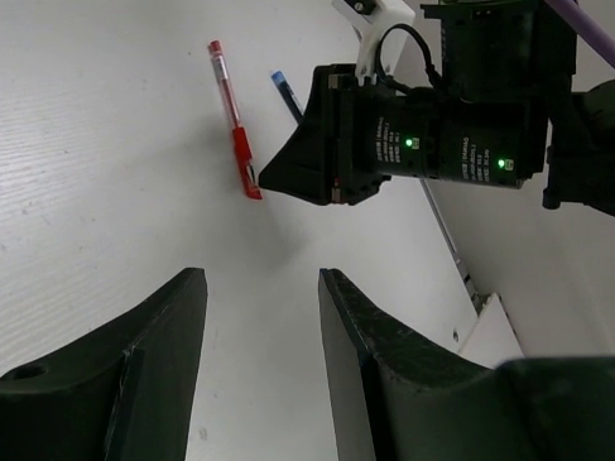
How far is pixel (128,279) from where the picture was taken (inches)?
13 in
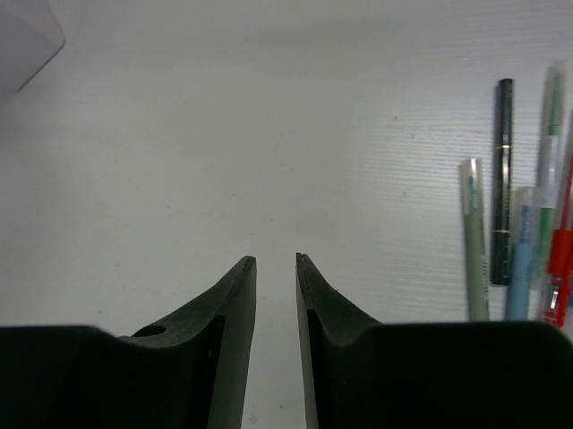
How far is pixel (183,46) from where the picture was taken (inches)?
13 in
